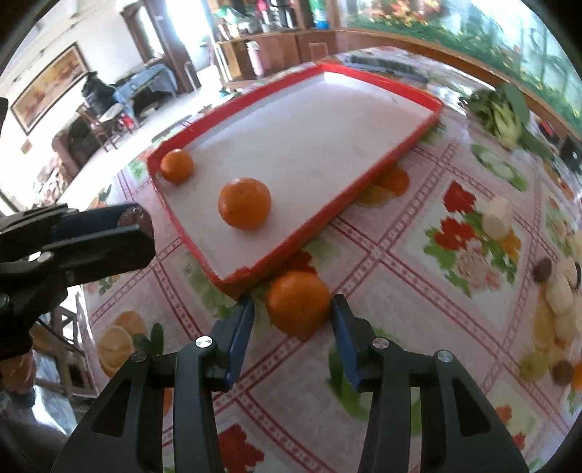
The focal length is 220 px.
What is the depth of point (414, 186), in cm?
15.7
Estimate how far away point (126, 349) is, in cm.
12.0
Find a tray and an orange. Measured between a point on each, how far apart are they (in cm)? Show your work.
Tray: pixel (316, 133), depth ≈ 20.6 cm
Orange: pixel (245, 199), depth ≈ 13.7 cm
Gap across the image ≈ 9.9 cm
Depth gap = 20.6 - 13.7 = 6.9 cm
Straight-line distance = sqrt(gap across the image^2 + depth gap^2) = sqrt(9.9^2 + 6.9^2) = 12.1 cm
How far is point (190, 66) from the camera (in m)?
2.289
